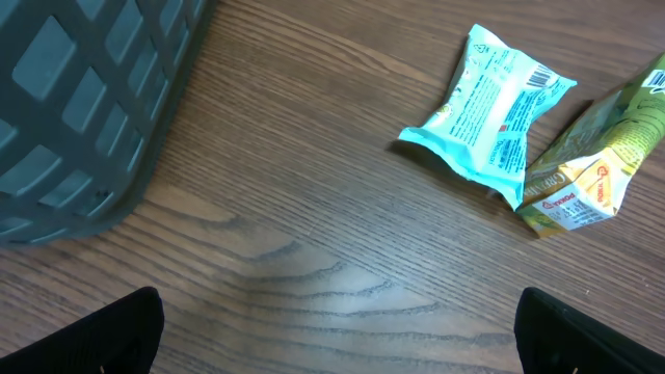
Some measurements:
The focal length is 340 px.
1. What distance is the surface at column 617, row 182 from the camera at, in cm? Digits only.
17.8
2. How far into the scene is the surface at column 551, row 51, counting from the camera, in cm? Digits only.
28.4
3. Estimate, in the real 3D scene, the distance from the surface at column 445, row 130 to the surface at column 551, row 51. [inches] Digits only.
6.1
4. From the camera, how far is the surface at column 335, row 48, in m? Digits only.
0.262
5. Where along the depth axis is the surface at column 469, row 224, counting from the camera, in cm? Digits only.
22.3
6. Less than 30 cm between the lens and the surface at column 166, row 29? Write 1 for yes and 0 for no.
1
